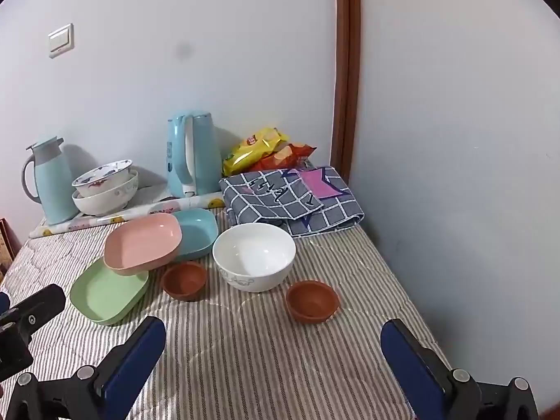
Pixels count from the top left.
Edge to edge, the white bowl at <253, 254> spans 12 cm.
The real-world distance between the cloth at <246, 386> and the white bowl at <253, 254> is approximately 21 cm.
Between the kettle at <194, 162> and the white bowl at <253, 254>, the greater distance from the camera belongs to the kettle.
